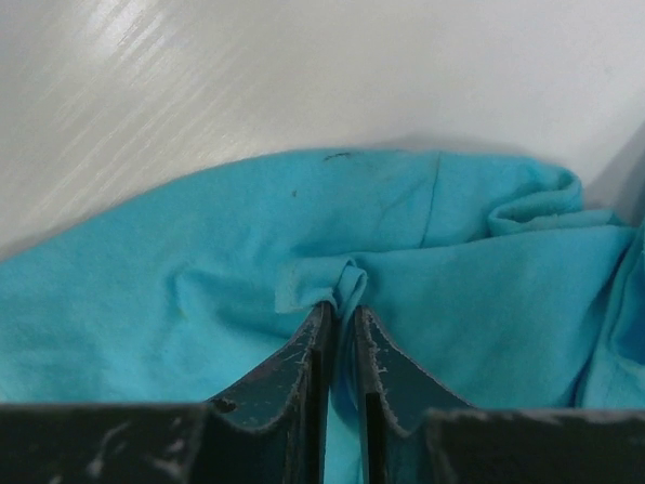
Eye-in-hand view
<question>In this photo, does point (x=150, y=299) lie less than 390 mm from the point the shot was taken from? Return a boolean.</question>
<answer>True</answer>
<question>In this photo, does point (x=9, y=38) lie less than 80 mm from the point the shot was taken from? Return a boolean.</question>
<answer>False</answer>
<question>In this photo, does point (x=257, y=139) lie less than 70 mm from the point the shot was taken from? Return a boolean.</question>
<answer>False</answer>
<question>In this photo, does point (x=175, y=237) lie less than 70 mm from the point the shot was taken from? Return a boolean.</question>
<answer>False</answer>
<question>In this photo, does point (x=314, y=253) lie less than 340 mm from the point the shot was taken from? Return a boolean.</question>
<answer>True</answer>
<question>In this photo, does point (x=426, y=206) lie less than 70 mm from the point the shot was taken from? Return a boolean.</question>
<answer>False</answer>
